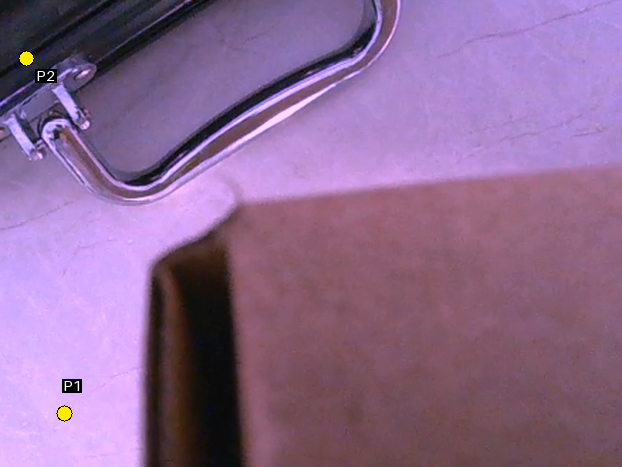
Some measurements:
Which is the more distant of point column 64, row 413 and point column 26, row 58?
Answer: point column 64, row 413
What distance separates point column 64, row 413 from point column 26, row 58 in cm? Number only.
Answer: 10.8
